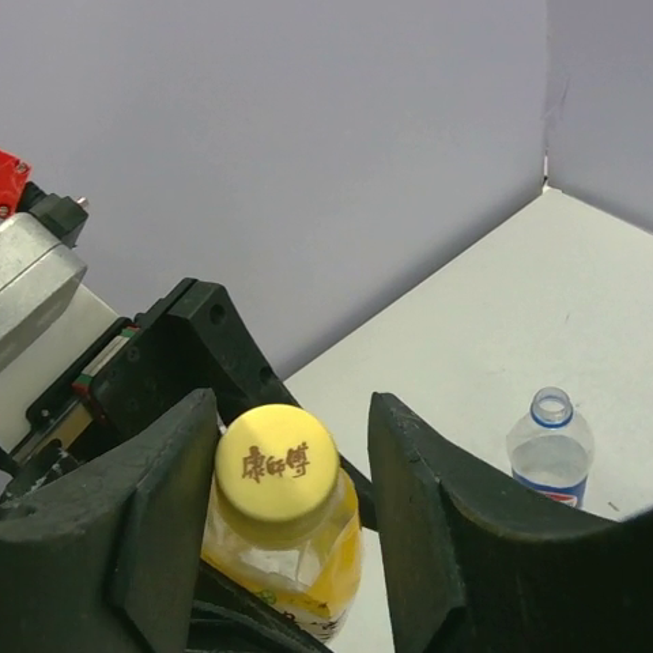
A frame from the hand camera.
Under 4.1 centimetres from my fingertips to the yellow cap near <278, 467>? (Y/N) Y
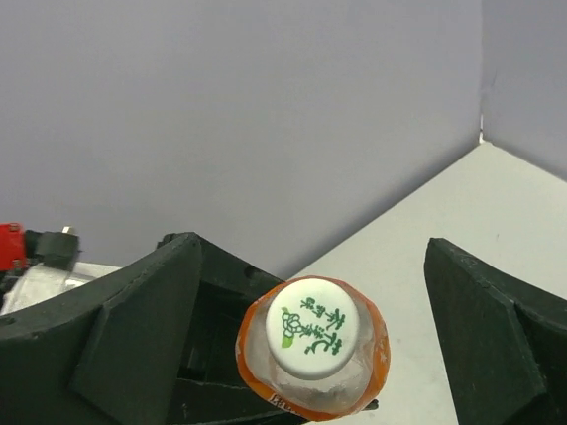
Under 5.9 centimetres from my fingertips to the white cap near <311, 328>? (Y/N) Y
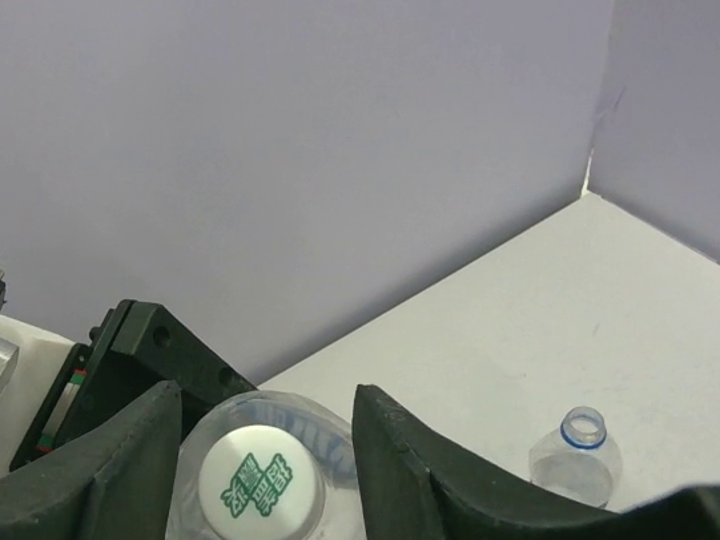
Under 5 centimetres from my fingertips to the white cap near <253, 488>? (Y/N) Y
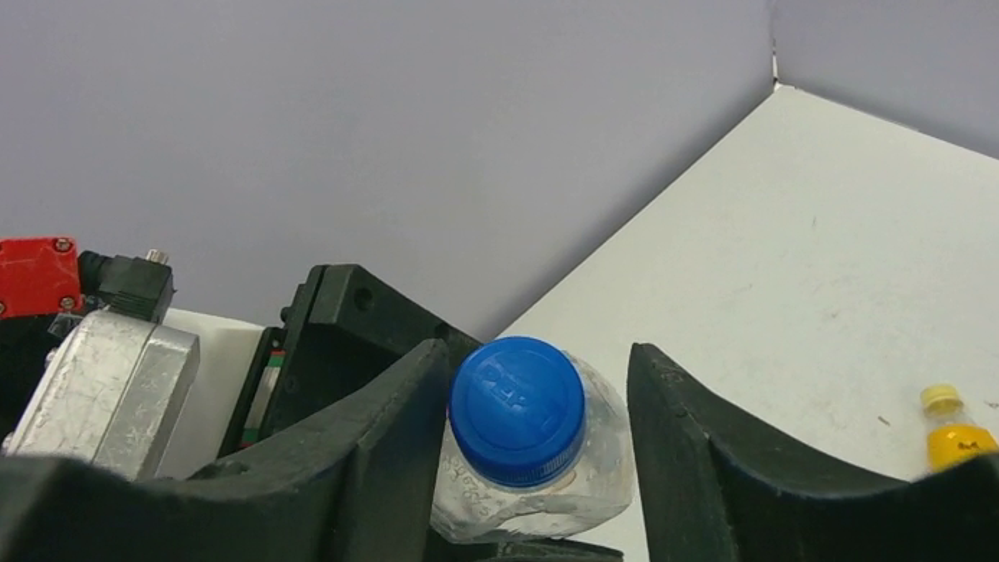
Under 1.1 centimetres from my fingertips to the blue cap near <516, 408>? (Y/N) N
